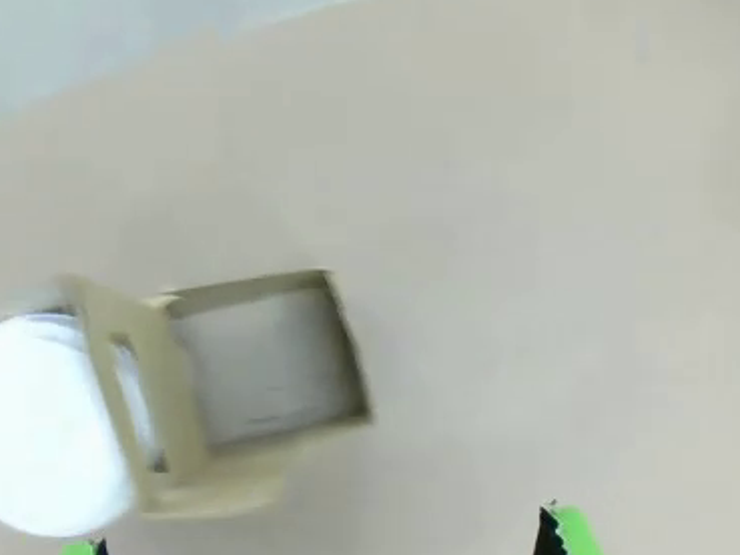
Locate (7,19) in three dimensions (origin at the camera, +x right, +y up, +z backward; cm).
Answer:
(-79.1, 60.6, -142.8)

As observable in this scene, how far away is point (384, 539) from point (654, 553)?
0.184 metres

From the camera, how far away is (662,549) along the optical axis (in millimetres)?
436

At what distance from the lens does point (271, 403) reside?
436 millimetres

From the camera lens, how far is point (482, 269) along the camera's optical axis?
0.456 metres

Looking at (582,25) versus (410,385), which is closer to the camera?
(410,385)

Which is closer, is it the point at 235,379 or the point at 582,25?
the point at 235,379

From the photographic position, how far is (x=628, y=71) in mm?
483

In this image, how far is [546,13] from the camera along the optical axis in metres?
0.486

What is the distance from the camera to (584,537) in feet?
0.411

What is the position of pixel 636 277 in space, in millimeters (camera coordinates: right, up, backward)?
(177, 3, -461)

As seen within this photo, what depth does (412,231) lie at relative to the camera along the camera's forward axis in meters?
0.457

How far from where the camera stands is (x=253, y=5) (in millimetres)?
1441

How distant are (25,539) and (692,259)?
1.586ft

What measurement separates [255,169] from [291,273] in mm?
72

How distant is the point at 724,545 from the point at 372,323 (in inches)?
11.41

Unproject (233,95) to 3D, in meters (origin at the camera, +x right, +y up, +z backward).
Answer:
(-0.087, 0.122, -0.465)

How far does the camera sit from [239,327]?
1.450 ft

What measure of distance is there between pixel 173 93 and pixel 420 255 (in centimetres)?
19.4

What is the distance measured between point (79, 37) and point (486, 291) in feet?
4.261
